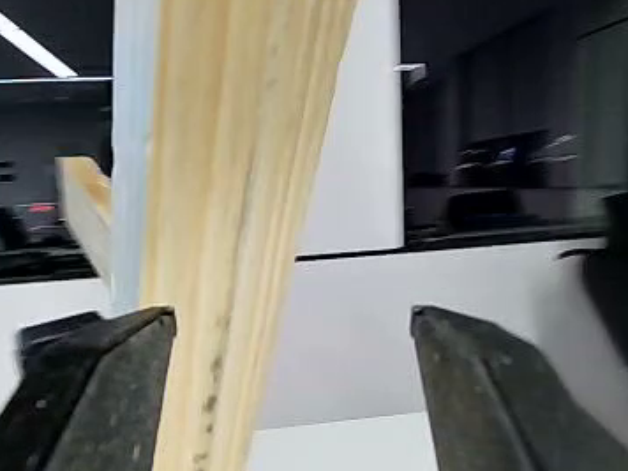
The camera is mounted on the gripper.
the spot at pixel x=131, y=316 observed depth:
93 millimetres
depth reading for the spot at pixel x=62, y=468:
58 millimetres
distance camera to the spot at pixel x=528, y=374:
69 millimetres
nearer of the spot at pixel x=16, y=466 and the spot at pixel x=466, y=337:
The spot at pixel x=16, y=466
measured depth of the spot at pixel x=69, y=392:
65 millimetres
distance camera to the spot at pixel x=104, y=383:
70 millimetres
